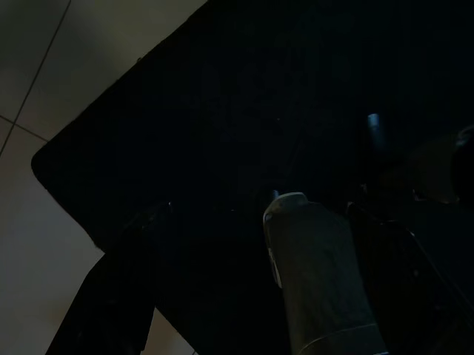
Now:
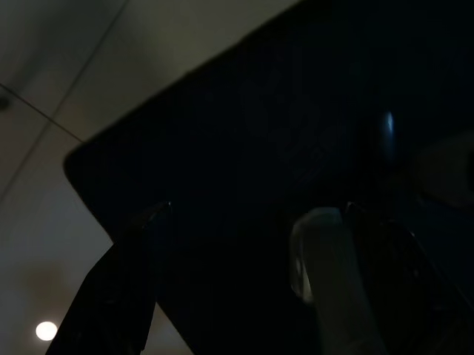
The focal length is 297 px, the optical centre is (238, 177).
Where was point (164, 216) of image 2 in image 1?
on the gripper
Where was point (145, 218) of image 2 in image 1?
on the gripper
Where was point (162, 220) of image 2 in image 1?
on the gripper
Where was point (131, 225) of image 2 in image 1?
on the gripper
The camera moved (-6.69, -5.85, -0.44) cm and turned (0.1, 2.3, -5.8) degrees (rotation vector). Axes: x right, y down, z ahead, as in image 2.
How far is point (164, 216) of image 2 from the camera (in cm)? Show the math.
In image 1: it moves with the camera, so can't triangulate
Depth by eye: about 10.0 cm
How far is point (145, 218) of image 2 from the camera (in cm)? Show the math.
In image 1: it moves with the camera, so can't triangulate
Depth by eye: about 9.2 cm
